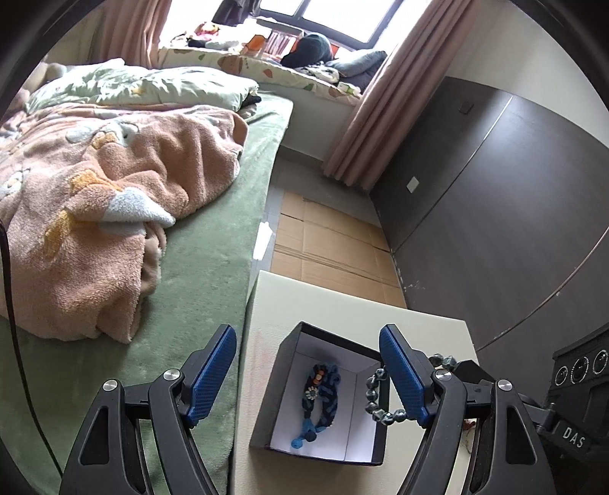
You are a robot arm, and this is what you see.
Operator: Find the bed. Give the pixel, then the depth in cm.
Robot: (x=213, y=244), 29 cm
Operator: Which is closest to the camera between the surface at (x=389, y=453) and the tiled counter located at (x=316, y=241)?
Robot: Not in frame.
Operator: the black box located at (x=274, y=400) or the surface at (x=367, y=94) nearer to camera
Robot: black box located at (x=274, y=400)
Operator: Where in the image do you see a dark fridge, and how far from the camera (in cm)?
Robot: No dark fridge in view.
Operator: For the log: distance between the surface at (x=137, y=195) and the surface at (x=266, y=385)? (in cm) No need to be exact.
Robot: 24
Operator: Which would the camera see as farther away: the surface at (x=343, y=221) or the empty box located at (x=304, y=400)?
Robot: Not found.
